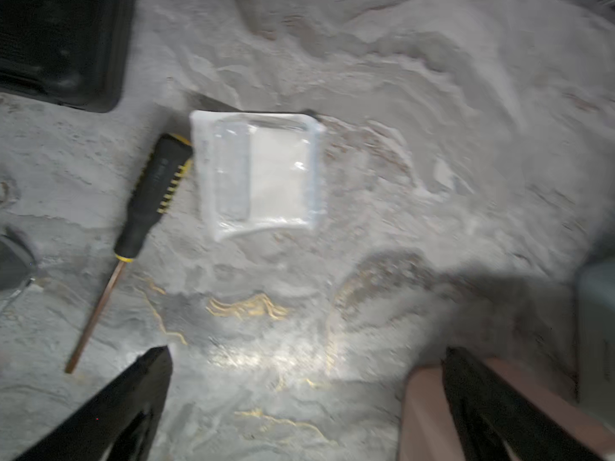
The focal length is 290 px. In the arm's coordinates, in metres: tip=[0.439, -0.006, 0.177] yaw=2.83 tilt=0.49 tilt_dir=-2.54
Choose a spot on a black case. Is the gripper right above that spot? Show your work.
Black case: at (22, 29)
Where the gripper would land: (252, 250)
Error right in the image ≈ -0.126 m
Error up in the image ≈ 0.133 m
Image right, in the arm's axes = (cos(yaw), sin(yaw)) = (cos(2.83), sin(2.83)) = (-0.952, 0.307)
Image up, in the arm's axes = (-sin(yaw), cos(yaw)) = (-0.307, -0.952)
Move = error right × image right + error up × image up = -0.126 × (-0.952, 0.307) + 0.133 × (-0.307, -0.952) = (0.079, -0.165) m
Goal = tip + move = (0.439, -0.006) + (0.079, -0.165) = (0.518, -0.171) m
Distance to move = √(0.079² + (-0.165)²) = 0.183 m
Lined up (within 0.02 m)? 0.183 ≥ 0.02, so no
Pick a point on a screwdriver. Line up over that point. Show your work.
Screwdriver: at (170, 161)
Where the gripper would land: (252, 250)
Error right in the image ≈ -0.059 m
Error up in the image ≈ 0.069 m
Image right, in the arm's axes = (cos(yaw), sin(yaw)) = (cos(2.83), sin(2.83)) = (-0.952, 0.307)
Image up, in the arm's axes = (-sin(yaw), cos(yaw)) = (-0.307, -0.952)
Move = error right × image right + error up × image up = -0.059 × (-0.952, 0.307) + 0.069 × (-0.307, -0.952) = (0.035, -0.084) m
Goal = tip + move = (0.439, -0.006) + (0.035, -0.084) = (0.474, -0.090) m
Distance to move = √(0.035² + (-0.084)²) = 0.091 m
Lined up before the move (within 0.02 m)? 0.091 ≥ 0.02, so no
